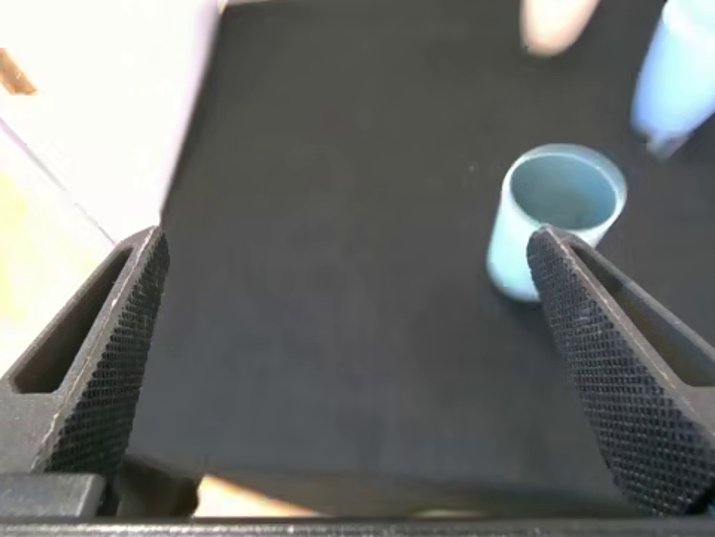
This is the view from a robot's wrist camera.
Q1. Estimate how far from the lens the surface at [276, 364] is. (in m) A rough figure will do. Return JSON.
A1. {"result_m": 0.38}

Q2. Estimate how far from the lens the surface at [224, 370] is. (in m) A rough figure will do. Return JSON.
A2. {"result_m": 0.38}

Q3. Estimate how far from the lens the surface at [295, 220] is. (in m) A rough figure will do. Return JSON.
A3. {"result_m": 0.46}

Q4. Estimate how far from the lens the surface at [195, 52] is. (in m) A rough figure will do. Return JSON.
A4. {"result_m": 0.58}

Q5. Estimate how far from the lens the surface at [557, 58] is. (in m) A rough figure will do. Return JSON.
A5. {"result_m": 0.54}

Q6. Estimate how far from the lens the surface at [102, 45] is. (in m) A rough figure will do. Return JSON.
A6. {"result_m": 0.39}

